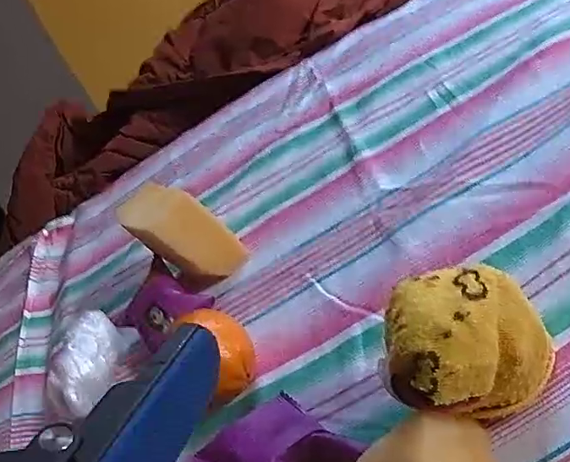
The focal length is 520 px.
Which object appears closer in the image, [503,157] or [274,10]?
[503,157]

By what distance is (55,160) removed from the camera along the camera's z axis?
669 millimetres

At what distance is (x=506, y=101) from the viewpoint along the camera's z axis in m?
0.298

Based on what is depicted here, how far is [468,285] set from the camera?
0.169 meters

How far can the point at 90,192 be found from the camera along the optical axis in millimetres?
599

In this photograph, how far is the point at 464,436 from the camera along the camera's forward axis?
170 mm

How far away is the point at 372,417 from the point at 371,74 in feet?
0.878

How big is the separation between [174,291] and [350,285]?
0.369 feet

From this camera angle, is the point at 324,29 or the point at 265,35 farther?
the point at 265,35

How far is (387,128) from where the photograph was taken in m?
0.345

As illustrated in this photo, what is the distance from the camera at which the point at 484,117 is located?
30.1cm

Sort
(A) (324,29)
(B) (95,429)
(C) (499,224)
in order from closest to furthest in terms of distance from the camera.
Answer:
(B) (95,429) < (C) (499,224) < (A) (324,29)

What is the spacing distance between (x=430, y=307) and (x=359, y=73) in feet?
0.915

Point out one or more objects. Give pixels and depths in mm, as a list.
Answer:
- brown jacket (235, 66): 560 mm

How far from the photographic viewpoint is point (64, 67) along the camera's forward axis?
0.959m

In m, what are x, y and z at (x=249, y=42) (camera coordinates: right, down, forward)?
(-0.047, -0.206, 0.555)

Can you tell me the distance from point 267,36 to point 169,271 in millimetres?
321

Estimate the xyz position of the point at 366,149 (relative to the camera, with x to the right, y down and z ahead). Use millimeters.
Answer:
(54, -54, 343)
